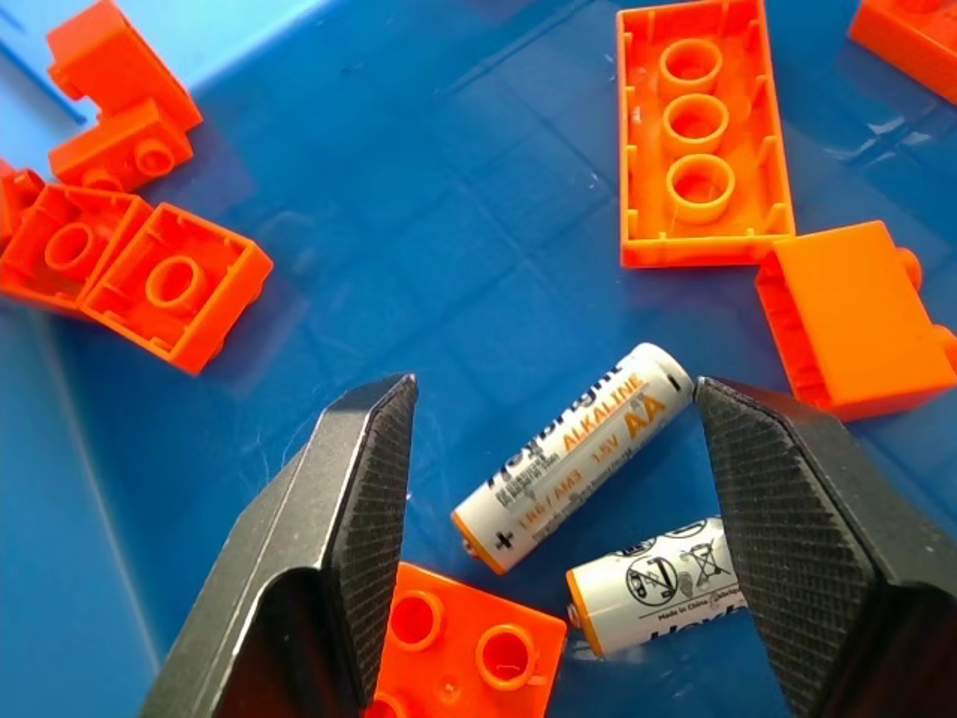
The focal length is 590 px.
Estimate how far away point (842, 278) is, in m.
0.105
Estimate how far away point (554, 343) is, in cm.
13.1
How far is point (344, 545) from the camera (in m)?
0.062
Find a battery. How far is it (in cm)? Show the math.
Location: (510, 515)
Opposite edges: (469, 551), (677, 362)
Size in pixels = sqrt((677 - 469)^2 + (551 - 362)^2) = 281 px
Real size ≈ 5.3 cm
Depth = focal length * real size / size in pixels = 590 * 5.3 / 281 = 11.1 cm
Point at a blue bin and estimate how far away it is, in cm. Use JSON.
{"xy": [413, 150], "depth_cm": 15.8}
